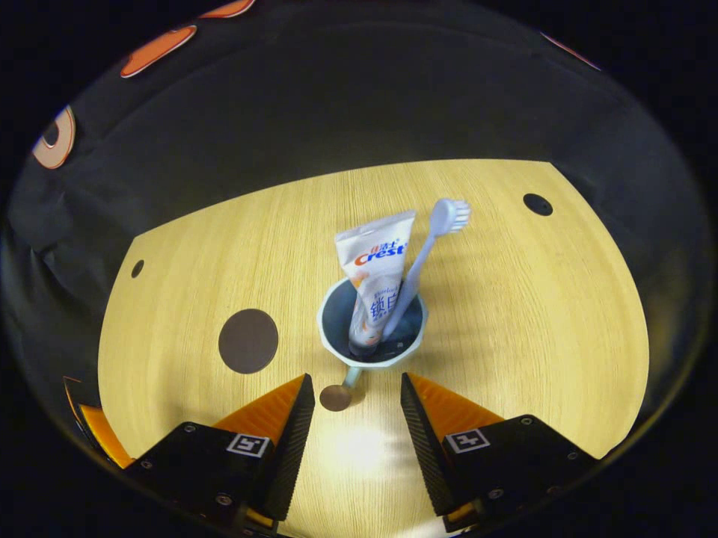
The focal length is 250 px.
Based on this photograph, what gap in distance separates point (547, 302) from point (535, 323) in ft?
0.118

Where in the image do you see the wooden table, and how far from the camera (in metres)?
(512, 314), 0.224 metres

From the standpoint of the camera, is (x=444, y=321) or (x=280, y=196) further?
(x=280, y=196)

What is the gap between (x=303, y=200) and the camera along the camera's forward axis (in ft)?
1.205

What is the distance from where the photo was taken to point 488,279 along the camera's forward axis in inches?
9.82

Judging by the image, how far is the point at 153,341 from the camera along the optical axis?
27.3 cm

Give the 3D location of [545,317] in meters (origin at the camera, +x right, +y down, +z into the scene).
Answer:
(0.217, 0.062, 0.211)

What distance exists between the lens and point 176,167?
0.993 ft

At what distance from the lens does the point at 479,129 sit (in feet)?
0.957

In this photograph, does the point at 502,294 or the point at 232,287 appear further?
the point at 232,287

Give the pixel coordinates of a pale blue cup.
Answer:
(335, 323)

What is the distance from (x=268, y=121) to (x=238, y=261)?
0.792 ft

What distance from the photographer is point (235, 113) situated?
23.3 centimetres

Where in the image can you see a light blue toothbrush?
(426, 243)

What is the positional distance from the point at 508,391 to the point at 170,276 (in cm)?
54.2

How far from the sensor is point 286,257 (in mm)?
314

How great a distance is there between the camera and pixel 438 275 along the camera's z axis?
263 millimetres

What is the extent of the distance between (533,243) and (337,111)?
1.105 ft

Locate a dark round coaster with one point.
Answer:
(248,341)

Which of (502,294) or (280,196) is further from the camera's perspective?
(280,196)

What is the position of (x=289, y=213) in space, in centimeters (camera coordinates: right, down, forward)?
(-11.0, -10.1, 35.9)

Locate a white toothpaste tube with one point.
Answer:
(375, 269)
